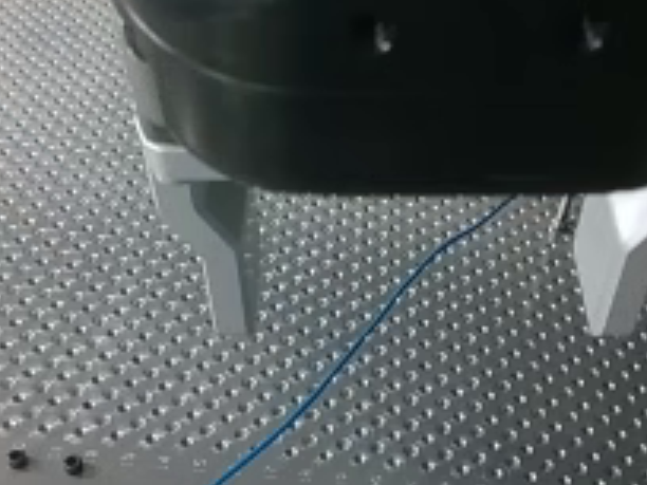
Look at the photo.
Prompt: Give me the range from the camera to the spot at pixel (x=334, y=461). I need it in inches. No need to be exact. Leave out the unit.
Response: 22

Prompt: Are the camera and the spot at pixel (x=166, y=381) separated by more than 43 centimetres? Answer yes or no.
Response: yes

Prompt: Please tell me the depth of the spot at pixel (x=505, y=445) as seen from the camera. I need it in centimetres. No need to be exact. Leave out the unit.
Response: 57

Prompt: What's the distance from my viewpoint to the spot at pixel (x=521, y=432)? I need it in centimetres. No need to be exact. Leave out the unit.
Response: 58

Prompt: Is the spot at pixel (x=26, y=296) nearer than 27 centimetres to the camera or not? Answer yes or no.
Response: no

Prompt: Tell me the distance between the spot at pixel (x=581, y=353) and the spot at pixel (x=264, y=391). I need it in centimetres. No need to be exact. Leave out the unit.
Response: 21

